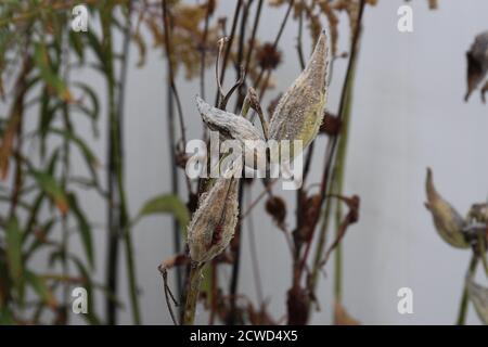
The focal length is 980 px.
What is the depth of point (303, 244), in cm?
89.1
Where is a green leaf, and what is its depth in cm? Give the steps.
Location: (14, 254)
Edges: (11, 219), (21, 297)
Size in pixels = sqrt((21 - 11)^2 + (297 - 219)^2) = 79 px
True size ≈ 8.6 cm
Depth = focal length * true size / size in pixels = 980 * 8.6 / 79 = 106.7 cm
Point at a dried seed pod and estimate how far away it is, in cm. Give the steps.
Location: (303, 101)
Edges: (292, 155), (324, 33)
Size in pixels = sqrt((324 - 292)^2 + (155 - 33)^2) = 126 px
True size ≈ 8.0 cm
Depth = focal length * true size / size in pixels = 980 * 8.0 / 126 = 62.2 cm
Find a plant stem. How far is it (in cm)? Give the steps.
Location: (465, 294)
Edges: (459, 324), (474, 254)
Size in pixels = sqrt((474 - 459)^2 + (324 - 254)^2) = 72 px
True size ≈ 6.4 cm
Depth = focal length * true size / size in pixels = 980 * 6.4 / 72 = 87.1 cm
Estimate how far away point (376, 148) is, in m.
1.182
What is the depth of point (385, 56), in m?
1.079
